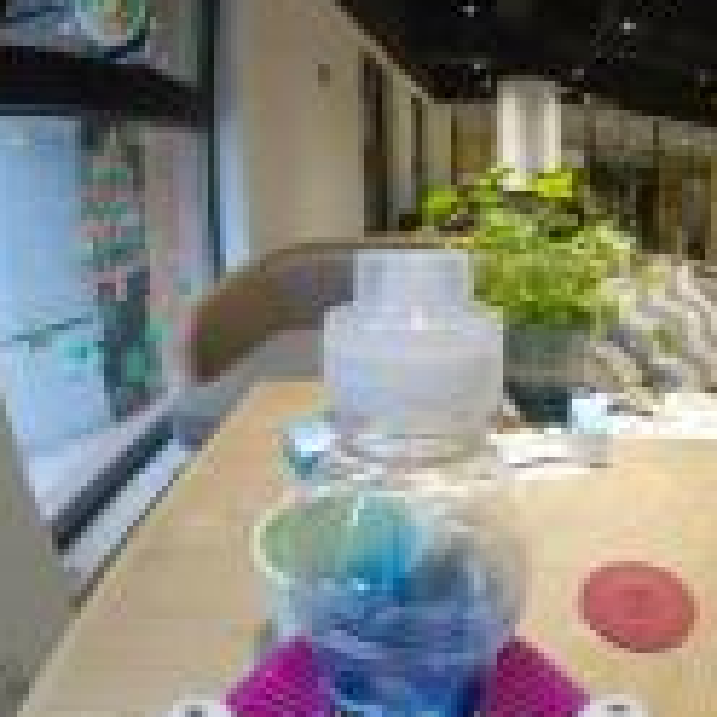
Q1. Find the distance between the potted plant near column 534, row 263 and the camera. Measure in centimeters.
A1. Approximately 52.3 centimeters.

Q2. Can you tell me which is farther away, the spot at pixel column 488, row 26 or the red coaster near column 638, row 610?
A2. The spot at pixel column 488, row 26, I'd say.

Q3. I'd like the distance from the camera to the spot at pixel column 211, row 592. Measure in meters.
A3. I'd say 0.329 meters.

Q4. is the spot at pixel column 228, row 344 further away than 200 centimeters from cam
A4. Nope

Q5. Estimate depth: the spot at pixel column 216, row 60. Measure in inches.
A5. Approximately 65.2 inches.

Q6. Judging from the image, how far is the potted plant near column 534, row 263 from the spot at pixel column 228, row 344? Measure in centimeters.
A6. Somewhere around 105.6 centimeters.

